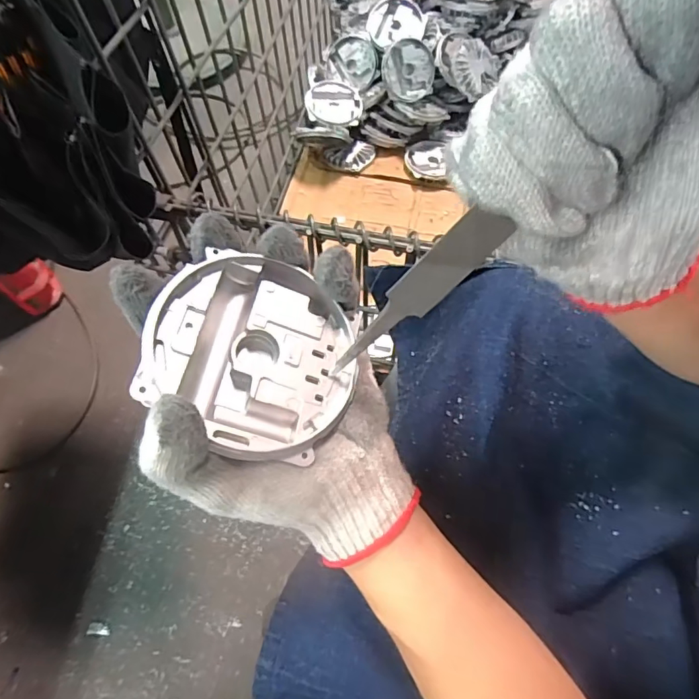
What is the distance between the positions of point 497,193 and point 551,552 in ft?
1.027

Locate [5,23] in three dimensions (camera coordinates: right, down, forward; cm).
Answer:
(-25.6, -24.3, 36.4)

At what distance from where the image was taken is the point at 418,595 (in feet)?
0.865

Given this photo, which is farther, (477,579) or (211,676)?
(211,676)

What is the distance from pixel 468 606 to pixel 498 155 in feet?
0.752

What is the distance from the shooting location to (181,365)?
0.786 feet

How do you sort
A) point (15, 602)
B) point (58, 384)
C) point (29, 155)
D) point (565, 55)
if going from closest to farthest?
point (565, 55)
point (29, 155)
point (15, 602)
point (58, 384)

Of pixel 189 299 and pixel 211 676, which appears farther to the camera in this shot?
pixel 211 676

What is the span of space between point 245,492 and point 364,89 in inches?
38.54

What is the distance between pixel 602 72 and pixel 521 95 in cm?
2.4

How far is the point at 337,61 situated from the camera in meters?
1.023

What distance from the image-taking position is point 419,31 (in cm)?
96.9

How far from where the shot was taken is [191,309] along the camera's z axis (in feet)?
0.819

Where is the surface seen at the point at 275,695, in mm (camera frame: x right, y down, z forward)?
(-46, 215, 303)

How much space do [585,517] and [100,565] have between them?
740mm

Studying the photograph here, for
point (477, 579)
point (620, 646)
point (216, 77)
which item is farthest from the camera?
point (216, 77)

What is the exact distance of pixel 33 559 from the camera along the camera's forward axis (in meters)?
0.801

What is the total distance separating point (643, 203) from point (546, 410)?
241mm

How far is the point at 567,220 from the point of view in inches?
7.41

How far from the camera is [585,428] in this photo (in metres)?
0.396

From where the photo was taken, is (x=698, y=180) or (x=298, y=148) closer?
(x=698, y=180)

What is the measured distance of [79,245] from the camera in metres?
0.409

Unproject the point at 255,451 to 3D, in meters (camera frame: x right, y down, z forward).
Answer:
(-0.046, 0.050, 0.238)
